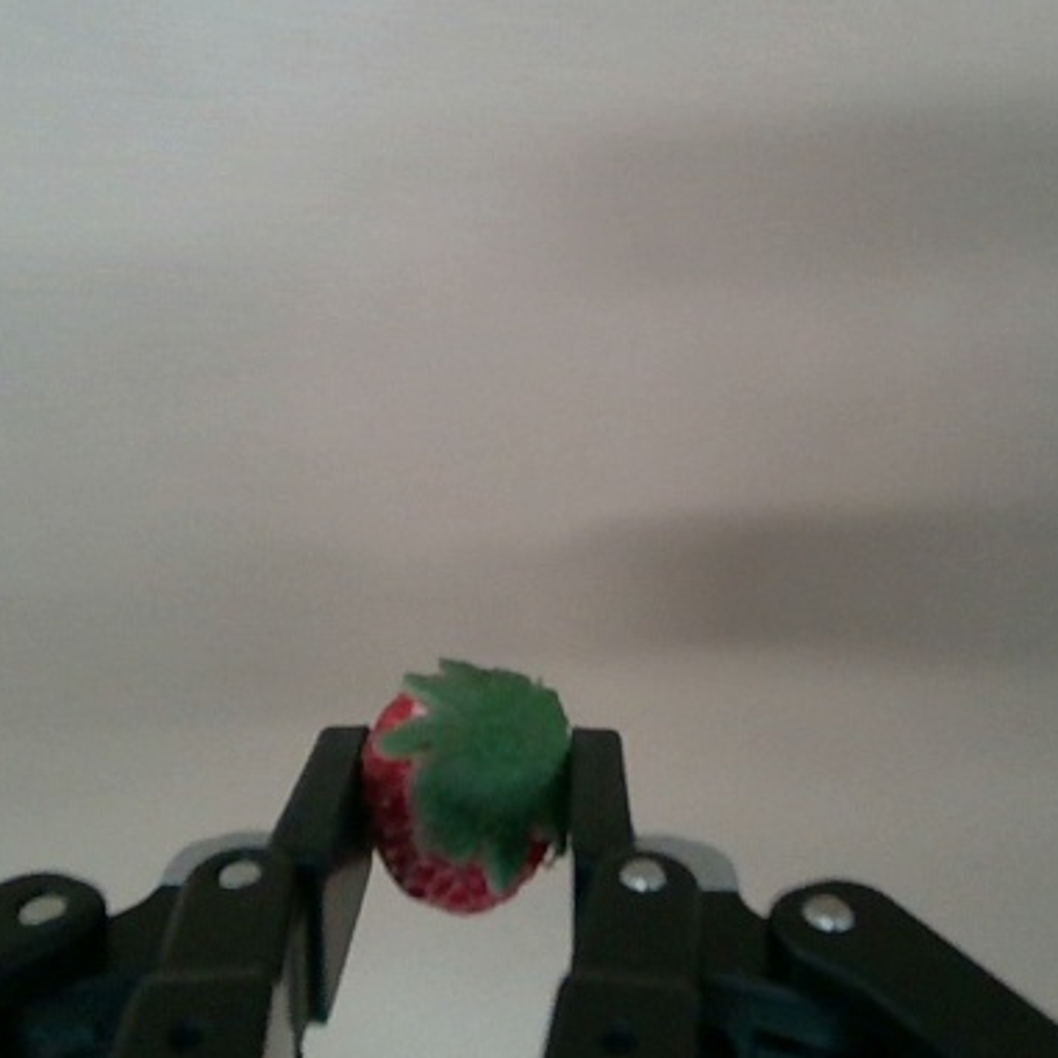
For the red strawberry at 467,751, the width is 25 millimetres.
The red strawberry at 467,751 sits 137 millimetres from the camera.
